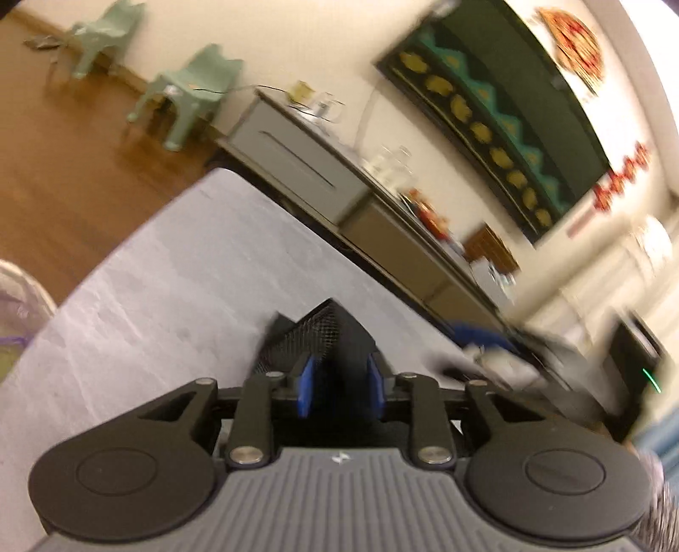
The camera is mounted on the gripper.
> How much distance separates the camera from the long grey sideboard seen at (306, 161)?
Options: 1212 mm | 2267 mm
1212 mm
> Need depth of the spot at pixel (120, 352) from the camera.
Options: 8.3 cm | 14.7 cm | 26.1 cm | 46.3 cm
14.7 cm
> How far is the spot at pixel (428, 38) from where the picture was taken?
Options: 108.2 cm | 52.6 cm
108.2 cm
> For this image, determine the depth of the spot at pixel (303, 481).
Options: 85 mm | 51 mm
51 mm
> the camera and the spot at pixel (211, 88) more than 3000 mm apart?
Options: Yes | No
No
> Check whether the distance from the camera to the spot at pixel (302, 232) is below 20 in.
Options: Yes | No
Yes
